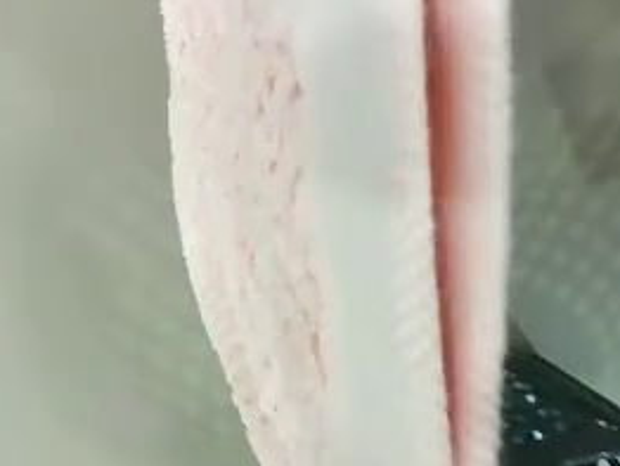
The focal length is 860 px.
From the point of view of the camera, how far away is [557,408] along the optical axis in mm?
419

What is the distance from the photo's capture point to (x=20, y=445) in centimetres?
52.5

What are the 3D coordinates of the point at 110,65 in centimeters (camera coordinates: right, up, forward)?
(-11.4, 9.4, 47.1)

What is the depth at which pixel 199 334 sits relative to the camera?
0.522m

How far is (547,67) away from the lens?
1.684ft

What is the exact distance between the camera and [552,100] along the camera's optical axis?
1.707 feet

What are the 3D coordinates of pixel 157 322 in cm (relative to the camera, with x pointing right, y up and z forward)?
(-9.4, -5.4, 51.7)

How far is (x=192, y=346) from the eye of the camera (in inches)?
20.66

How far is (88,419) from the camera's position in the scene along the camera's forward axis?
527mm

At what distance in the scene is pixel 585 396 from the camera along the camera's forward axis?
0.449 m

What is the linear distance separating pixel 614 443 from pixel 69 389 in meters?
0.328

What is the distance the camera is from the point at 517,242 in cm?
54.3

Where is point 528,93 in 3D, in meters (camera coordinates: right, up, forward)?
(0.135, 0.088, 0.515)

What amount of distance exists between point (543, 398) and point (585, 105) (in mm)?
200
